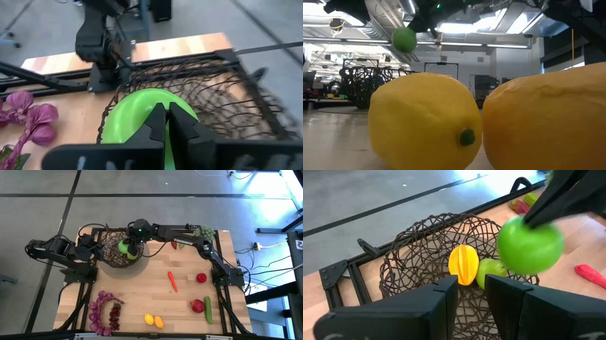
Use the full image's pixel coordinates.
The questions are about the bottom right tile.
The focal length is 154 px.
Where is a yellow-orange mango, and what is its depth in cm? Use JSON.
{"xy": [464, 264], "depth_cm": 36.4}
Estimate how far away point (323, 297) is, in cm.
33.9
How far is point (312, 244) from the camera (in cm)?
136.9
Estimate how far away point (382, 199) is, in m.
1.829
